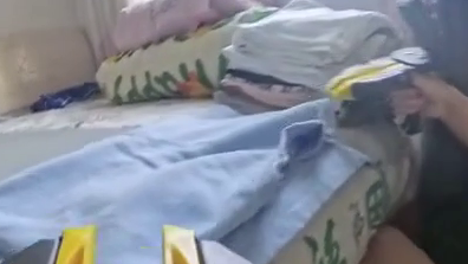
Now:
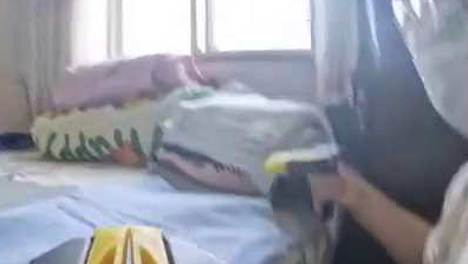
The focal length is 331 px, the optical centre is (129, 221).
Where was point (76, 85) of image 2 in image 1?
[134, 25]
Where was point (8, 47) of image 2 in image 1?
[63, 1]
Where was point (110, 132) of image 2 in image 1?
[175, 66]
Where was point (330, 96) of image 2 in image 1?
out of view
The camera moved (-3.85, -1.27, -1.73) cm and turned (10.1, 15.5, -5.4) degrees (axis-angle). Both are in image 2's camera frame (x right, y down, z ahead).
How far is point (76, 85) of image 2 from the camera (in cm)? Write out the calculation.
In image 1: (134, 25)
Lens distortion: too large to triangulate
Estimated depth ≈ 161.0 cm
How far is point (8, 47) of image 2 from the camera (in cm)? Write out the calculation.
In image 1: (63, 1)
Lens distortion: too large to triangulate
Estimated depth ≈ 238.1 cm
